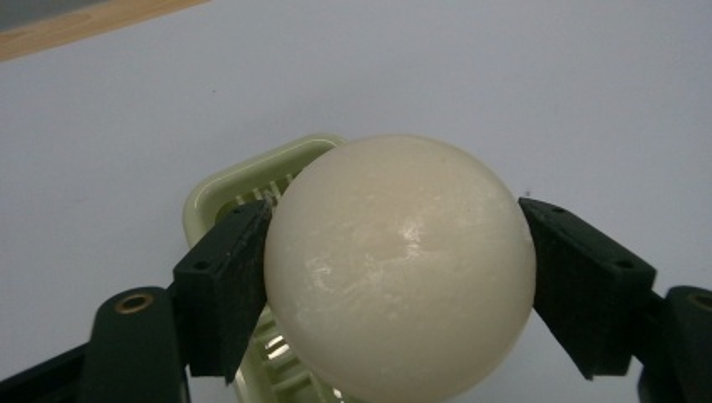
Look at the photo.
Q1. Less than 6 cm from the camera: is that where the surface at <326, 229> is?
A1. no

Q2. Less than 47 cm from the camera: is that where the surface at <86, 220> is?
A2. yes

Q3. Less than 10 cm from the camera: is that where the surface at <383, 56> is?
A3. no

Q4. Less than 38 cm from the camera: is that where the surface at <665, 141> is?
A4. yes

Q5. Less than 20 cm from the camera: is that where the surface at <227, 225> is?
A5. yes

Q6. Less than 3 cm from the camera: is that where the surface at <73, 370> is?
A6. no

